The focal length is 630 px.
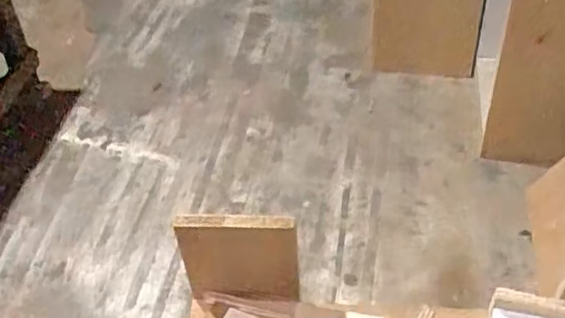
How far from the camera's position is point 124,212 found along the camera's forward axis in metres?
1.839

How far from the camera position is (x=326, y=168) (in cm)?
187.9

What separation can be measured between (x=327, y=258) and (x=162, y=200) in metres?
0.514

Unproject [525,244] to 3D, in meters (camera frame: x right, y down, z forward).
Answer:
(0.691, 0.244, 1.720)

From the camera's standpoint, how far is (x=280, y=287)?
698 millimetres

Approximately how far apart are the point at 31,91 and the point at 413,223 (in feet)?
4.428

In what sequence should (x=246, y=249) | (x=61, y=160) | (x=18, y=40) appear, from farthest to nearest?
(x=18, y=40) → (x=61, y=160) → (x=246, y=249)

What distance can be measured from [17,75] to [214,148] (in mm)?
763

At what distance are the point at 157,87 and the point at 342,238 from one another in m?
0.821

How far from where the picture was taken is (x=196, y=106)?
205.7 centimetres

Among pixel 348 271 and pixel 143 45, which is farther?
pixel 143 45

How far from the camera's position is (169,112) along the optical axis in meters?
2.080

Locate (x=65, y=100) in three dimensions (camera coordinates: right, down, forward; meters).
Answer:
(-0.723, -0.198, 2.187)

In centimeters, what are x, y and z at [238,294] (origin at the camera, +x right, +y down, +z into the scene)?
(-5.0, 15.7, 73.3)

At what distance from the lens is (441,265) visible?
1.638 metres

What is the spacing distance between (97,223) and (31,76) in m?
0.694

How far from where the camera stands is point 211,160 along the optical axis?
1.959 metres

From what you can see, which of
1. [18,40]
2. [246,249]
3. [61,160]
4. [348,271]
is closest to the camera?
[246,249]

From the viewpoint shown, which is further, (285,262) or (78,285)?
(78,285)

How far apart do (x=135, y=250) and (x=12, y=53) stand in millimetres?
913

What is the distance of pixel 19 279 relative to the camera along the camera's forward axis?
174.3 cm

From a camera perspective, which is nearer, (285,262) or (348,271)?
(285,262)

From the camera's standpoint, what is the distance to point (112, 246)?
1803mm
